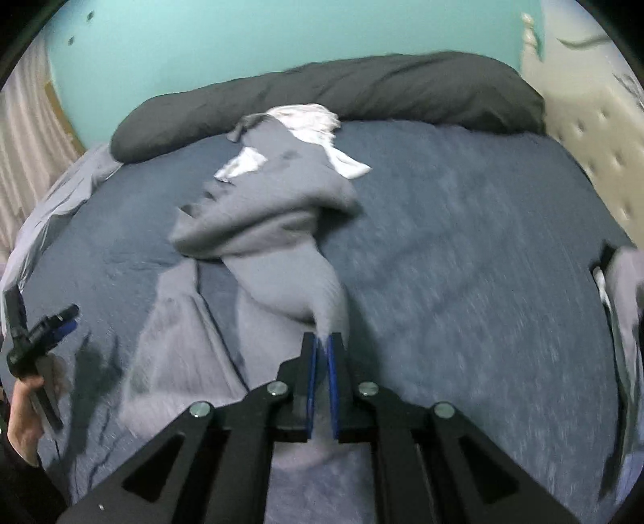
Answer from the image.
the point at column 356, row 409 vs the point at column 197, row 261 nearer ... the point at column 356, row 409
the point at column 374, row 412 vs the point at column 416, row 391 farther ... the point at column 416, row 391
the point at column 402, row 416 z distance from camera ... 0.063 m
the point at column 432, row 441 observed depth ... 0.057 m
the point at column 394, row 402 z distance from camera ... 0.070 m
